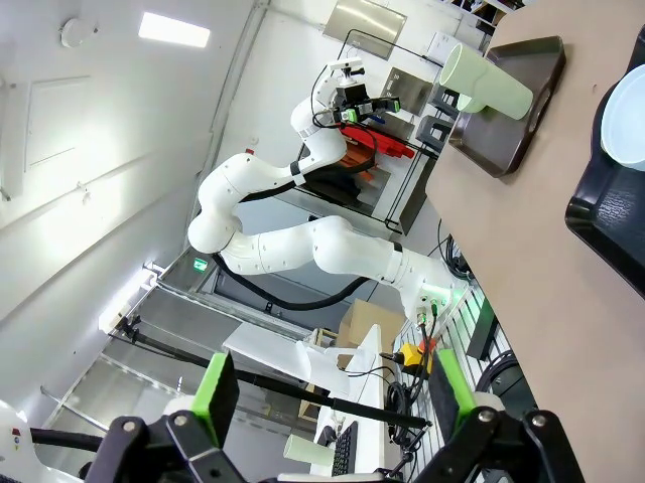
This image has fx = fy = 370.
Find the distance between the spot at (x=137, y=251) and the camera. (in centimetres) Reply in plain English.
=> Estimated at 344cm.
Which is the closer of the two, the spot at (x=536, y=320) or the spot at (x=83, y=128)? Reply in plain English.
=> Should be the spot at (x=536, y=320).
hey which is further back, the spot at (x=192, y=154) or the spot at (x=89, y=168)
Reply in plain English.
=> the spot at (x=192, y=154)
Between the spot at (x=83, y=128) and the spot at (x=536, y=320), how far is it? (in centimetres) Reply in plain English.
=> Looks like 243cm.
